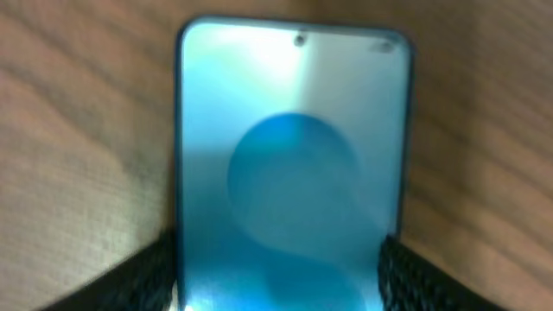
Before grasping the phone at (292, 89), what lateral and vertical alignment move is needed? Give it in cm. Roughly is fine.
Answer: Right: 0 cm / up: 5 cm.
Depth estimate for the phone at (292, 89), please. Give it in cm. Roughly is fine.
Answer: 8 cm.
